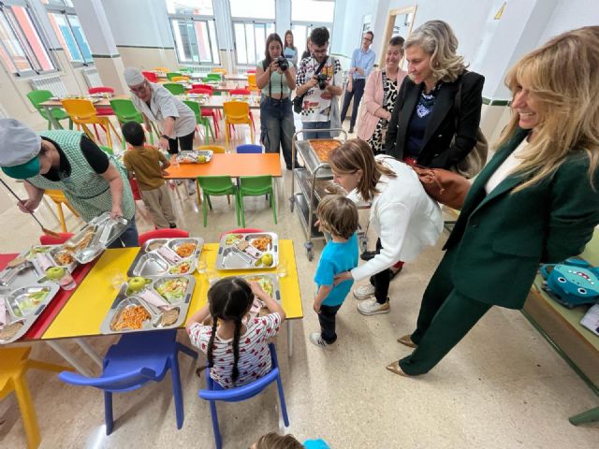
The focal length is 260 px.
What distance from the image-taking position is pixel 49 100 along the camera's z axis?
4848 mm

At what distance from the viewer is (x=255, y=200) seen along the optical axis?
3.75 metres

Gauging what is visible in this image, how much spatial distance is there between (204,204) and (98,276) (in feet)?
5.28

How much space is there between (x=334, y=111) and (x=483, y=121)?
73.2 inches

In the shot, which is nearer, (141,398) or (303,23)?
(141,398)

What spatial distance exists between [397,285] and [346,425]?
4.22ft

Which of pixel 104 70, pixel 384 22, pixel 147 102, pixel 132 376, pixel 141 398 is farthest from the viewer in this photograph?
pixel 104 70

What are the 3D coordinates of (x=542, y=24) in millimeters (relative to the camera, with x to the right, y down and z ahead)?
(2459, -2023, 2602)

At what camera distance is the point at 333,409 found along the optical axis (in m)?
1.64

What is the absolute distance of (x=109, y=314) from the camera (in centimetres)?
131

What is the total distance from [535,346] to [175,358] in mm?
2665

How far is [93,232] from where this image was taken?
173cm

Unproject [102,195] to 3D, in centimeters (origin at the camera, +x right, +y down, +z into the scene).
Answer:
(-142, -21, 186)

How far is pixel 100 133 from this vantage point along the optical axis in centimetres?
572

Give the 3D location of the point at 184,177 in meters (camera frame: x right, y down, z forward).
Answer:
(-1.21, -0.50, 2.71)

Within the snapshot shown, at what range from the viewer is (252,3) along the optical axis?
8961mm

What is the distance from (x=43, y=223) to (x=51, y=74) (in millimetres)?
5744

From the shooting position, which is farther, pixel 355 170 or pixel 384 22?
pixel 384 22

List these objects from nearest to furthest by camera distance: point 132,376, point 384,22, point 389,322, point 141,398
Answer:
point 132,376 < point 141,398 < point 389,322 < point 384,22

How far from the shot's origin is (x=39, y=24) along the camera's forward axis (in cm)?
615

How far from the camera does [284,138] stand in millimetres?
3877

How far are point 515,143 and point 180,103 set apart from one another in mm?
3492
